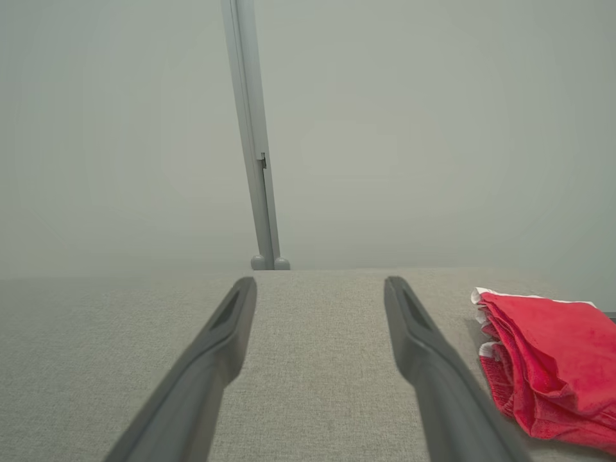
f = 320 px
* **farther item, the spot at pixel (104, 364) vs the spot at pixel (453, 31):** The spot at pixel (453, 31)
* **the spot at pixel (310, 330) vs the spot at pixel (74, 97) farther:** The spot at pixel (74, 97)
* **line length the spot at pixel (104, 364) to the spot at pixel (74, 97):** 66.4 centimeters
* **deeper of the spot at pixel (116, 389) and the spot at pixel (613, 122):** The spot at pixel (613, 122)
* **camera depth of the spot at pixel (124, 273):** 89.2 centimeters
